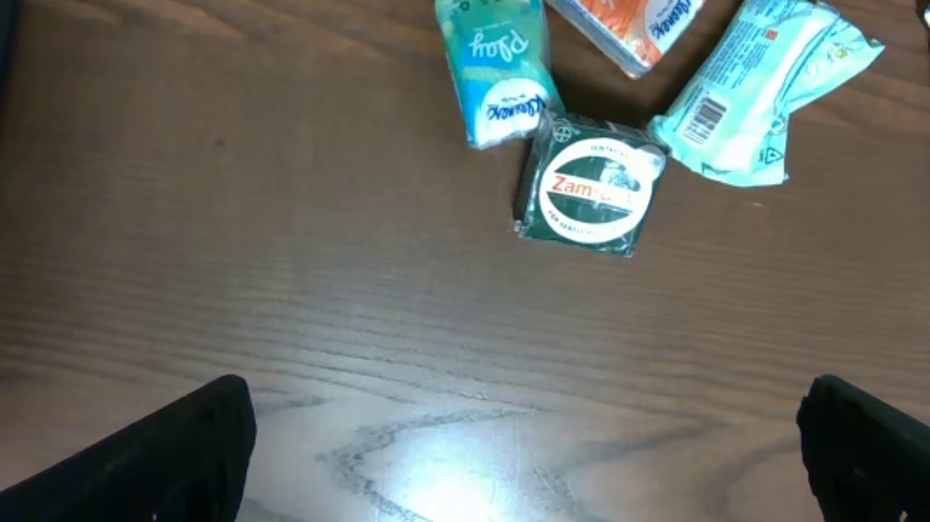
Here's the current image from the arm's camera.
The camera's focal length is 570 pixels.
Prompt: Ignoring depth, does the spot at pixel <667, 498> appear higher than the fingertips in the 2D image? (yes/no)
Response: no

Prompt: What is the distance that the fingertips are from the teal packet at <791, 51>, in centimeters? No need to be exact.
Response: 26

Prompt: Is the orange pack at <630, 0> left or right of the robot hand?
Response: right

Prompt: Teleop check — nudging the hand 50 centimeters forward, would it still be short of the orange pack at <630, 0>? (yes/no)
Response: no

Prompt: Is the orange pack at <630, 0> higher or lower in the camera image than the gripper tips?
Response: higher

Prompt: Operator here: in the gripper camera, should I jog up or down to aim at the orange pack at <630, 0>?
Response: up

